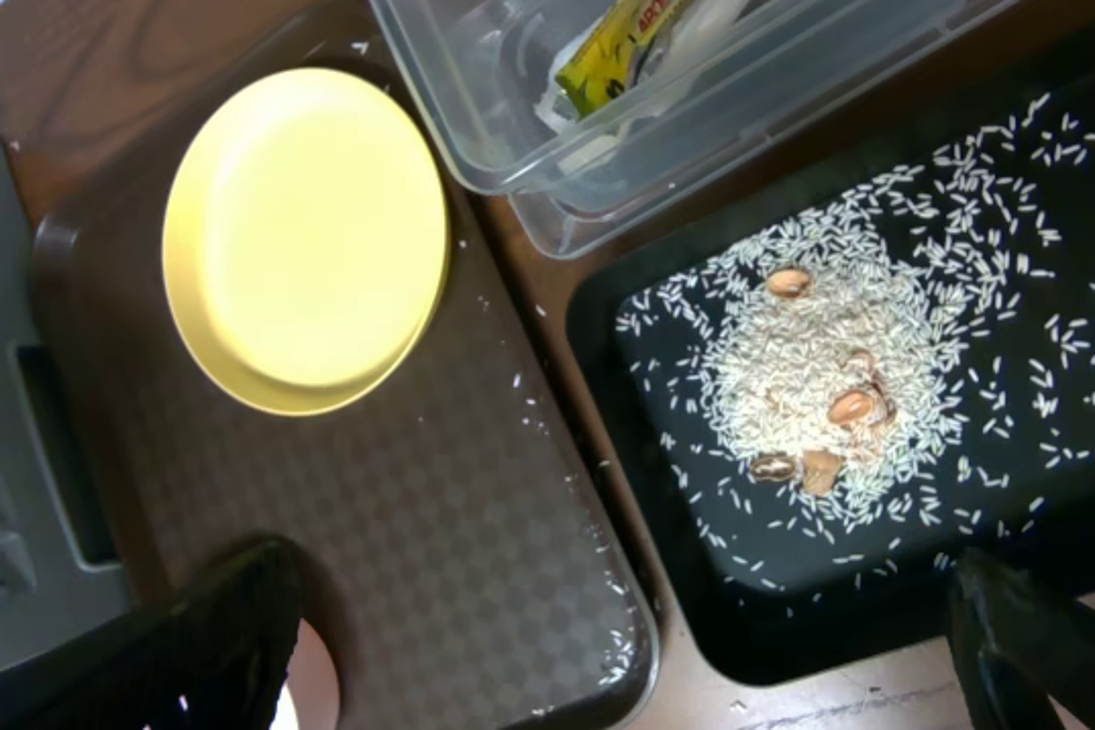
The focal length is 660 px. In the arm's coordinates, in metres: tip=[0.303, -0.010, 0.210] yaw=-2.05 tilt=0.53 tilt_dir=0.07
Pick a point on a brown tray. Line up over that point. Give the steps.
Brown tray: at (482, 618)
Spot straight below the gripper: (753, 447)
Error right in the image ≈ -0.138 m
Error up in the image ≈ -0.094 m
Image right, in the arm's axes = (cos(yaw), sin(yaw)) = (cos(-2.05), sin(-2.05)) = (-0.461, -0.887)
Image up, in the arm's axes = (-sin(yaw), cos(yaw)) = (0.887, -0.461)
Move = error right × image right + error up × image up = -0.138 × (-0.461, -0.887) + (-0.094) × (0.887, -0.461) = (-0.020, 0.166) m
Target = tip + move = (0.303, -0.010) + (-0.020, 0.166) = (0.283, 0.156) m
Length of the move = √((-0.020)² + 0.166²) = 0.167 m
Lined up before moving (within 0.02 m)? 0.167 ≥ 0.02, so no
